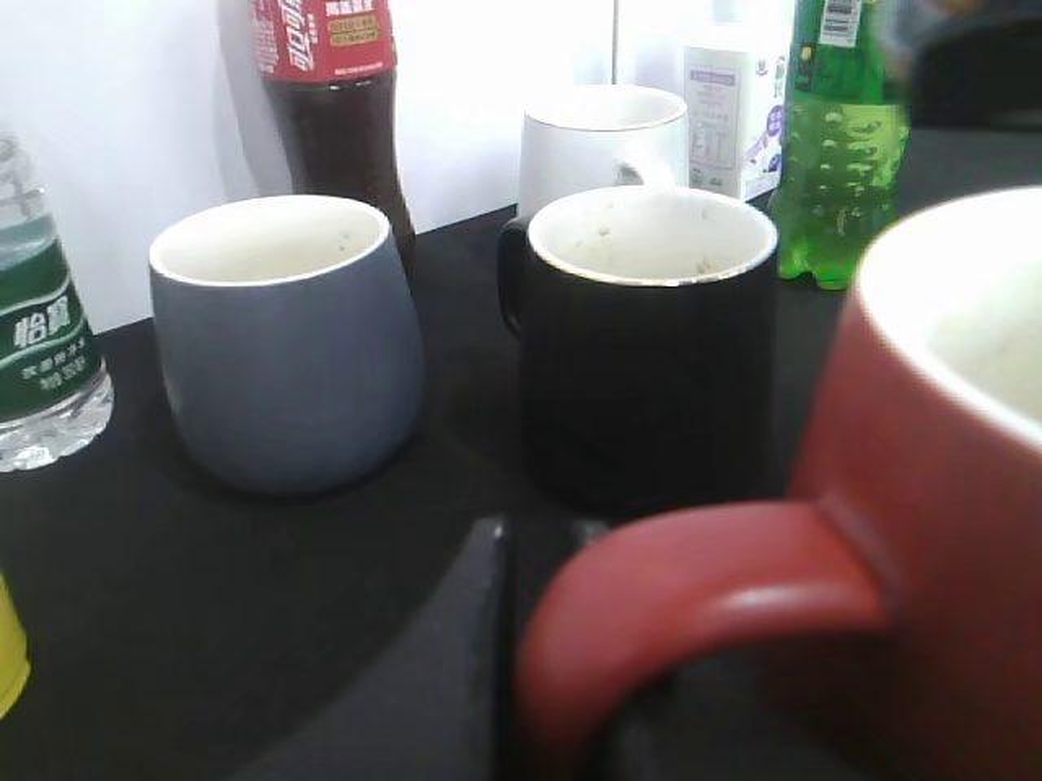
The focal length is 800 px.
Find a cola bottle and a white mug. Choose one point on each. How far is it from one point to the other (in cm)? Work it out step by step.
Cola bottle: pixel (332, 100), depth ≈ 34.7 cm
White mug: pixel (603, 140), depth ≈ 36.1 cm
Offset in the image plane ≈ 11.9 cm
Depth offset = 36.1 − 34.7 = 1.4 cm
Total distance = √(offset in the image plane² + depth offset²) = √(11.9² + 1.4²) = 12.0 cm
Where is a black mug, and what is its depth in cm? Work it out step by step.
Position in the image: (652, 350)
Edges: (521, 350), (772, 350)
Size in the image = 772 − 521 = 251 px
Actual size ≈ 8.0 cm
Distance = focal length × actual size ÷ size in the image = 800 × 8.0 ÷ 251 = 25.5 cm
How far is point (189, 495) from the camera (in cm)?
27.5
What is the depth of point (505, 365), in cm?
34.1
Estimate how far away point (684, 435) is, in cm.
24.4
